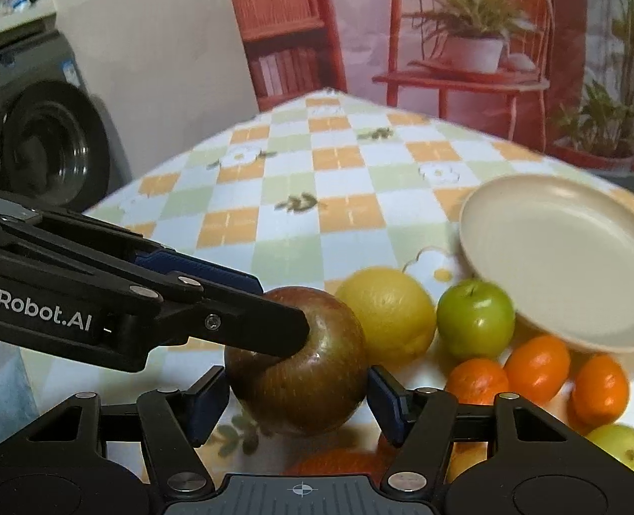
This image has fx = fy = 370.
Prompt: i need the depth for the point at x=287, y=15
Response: 0.695 m.

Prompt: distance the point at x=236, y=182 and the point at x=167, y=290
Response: About 0.323 m.

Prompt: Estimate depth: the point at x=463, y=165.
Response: That's 0.378 m.

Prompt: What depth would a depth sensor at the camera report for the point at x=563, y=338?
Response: Somewhere near 0.176 m.

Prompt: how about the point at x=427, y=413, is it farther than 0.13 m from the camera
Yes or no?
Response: No.

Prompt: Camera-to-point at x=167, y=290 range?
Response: Depth: 0.097 m.

